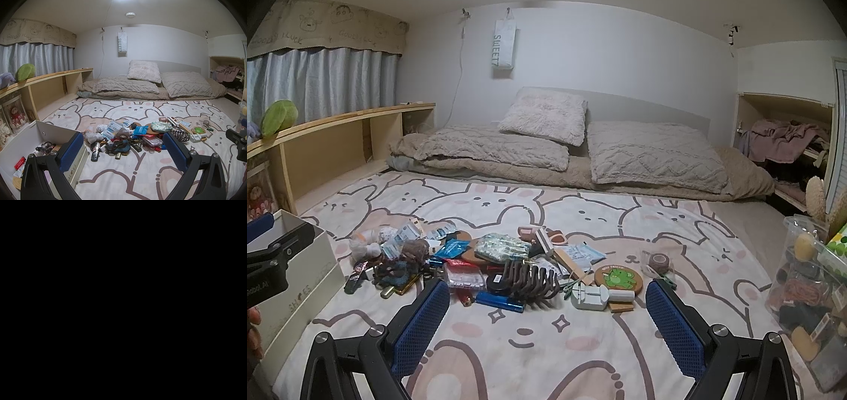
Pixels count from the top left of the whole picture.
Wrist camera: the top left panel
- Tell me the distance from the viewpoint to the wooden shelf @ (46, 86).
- 70.7 cm
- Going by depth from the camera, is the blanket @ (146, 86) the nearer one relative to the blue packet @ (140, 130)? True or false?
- false
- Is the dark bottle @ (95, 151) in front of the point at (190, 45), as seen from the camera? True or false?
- true
